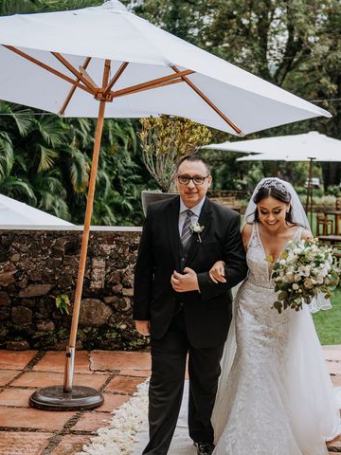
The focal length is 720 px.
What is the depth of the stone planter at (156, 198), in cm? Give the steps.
Edge pixels: (144, 215), (176, 193)
Real size ≈ 35.9 cm
Apparent size = √((176 - 144)² + (215 - 193)²) = 39 px
Depth = focal length × real size / apparent size = 720 × 35.9 / 39 = 662.8 cm
